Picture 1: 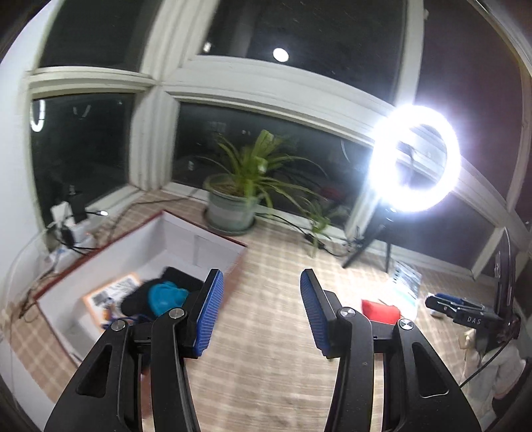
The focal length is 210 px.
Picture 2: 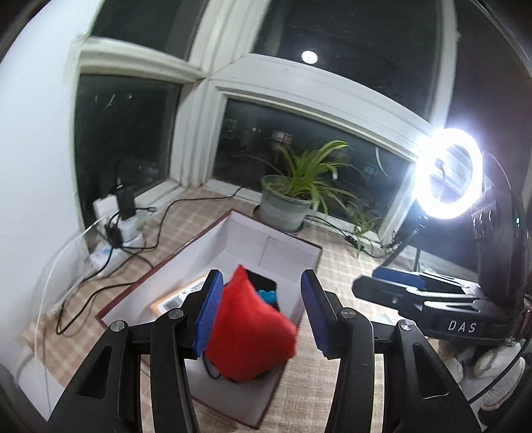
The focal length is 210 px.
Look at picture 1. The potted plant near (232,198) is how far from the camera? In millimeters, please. The depth is 451mm.
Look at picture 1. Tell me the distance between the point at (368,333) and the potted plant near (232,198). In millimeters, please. About 416mm apart.
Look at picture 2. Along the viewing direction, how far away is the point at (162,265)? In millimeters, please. The camera is 231mm from the point at (162,265).
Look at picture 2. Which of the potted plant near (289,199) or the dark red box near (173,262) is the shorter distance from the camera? I'd say the dark red box.
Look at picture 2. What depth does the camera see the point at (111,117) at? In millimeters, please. 276mm or so.
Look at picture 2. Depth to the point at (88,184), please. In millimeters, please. Its depth is about 277mm.
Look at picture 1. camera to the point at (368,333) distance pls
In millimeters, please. The camera is 58mm from the point at (368,333).
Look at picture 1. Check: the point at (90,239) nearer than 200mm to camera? No.
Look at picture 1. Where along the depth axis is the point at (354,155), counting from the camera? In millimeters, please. Around 535mm.
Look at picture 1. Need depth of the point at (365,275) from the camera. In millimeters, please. Around 501mm.
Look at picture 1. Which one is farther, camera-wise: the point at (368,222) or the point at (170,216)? The point at (368,222) lies farther out.
